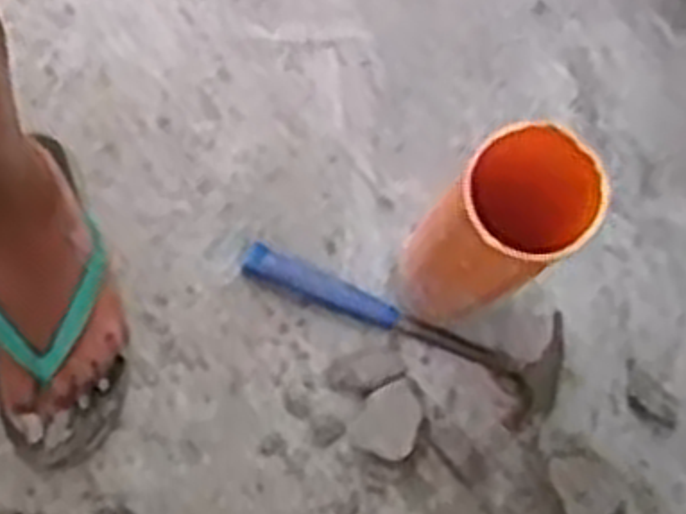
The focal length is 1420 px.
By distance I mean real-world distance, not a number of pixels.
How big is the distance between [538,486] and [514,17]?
1.308ft

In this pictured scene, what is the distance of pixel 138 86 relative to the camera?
119.7 cm

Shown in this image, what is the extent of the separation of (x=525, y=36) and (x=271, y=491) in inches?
17.39

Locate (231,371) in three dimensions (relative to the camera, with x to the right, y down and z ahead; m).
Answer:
(-0.090, 0.093, 1.151)

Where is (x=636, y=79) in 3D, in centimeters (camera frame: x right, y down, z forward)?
(24.8, -15.0, 121.6)

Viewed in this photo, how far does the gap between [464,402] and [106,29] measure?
439 mm

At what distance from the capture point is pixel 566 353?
3.823 feet

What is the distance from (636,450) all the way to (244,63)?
0.45 metres

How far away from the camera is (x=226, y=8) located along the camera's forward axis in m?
1.22

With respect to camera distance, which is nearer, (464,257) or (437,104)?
(464,257)

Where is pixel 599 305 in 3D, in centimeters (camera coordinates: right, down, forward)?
(20.8, 3.9, 117.4)

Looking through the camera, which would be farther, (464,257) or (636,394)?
(636,394)

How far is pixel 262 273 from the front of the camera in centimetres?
115.9

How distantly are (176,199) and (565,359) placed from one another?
13.53 inches

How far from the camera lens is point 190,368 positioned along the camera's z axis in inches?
45.14

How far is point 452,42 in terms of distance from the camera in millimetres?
1224

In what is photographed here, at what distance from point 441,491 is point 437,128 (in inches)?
12.07

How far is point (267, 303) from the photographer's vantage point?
1.16 metres

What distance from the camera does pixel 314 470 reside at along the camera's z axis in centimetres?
113.4

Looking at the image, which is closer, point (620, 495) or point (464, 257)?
point (464, 257)

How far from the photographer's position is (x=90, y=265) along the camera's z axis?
3.698 feet
